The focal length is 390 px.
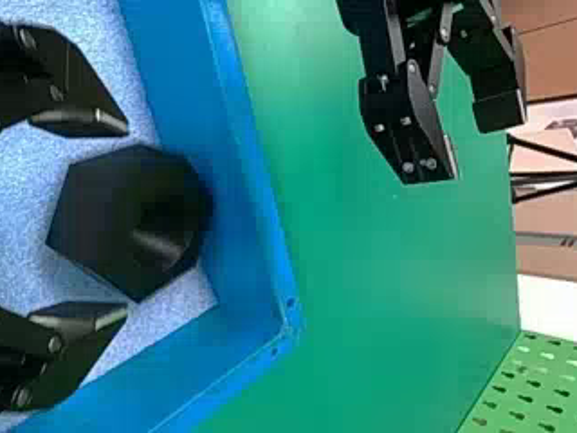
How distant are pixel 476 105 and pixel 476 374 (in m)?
0.71

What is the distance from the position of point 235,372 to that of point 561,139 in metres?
2.50

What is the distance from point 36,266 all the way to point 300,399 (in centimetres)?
30.1

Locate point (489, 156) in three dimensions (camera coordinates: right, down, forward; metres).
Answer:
(0.389, -0.117, 0.745)

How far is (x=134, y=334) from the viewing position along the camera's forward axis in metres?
0.29

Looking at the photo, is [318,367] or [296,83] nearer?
[296,83]

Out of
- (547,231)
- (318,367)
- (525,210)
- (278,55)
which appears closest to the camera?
(278,55)

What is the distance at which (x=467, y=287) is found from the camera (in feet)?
2.32

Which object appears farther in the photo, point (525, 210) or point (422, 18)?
point (525, 210)

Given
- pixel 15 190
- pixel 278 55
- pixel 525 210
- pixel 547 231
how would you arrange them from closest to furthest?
pixel 15 190 < pixel 278 55 < pixel 547 231 < pixel 525 210

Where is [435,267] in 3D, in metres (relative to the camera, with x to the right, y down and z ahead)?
(0.234, 0.082, 0.615)

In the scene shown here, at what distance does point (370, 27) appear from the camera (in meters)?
0.16

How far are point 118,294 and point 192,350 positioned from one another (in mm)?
66

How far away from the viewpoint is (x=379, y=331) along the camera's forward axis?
0.52 meters

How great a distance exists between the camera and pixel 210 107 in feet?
0.81

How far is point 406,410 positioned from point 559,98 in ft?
7.35

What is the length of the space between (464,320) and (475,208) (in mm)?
206

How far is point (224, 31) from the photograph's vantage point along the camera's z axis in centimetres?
23.1

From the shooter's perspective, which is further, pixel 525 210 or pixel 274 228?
pixel 525 210

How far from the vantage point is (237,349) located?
27.3 cm

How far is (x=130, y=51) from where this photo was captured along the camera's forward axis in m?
0.28

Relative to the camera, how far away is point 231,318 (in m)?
0.31

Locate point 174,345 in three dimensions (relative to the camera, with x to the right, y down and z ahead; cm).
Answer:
(-8.6, 9.7, 29.1)
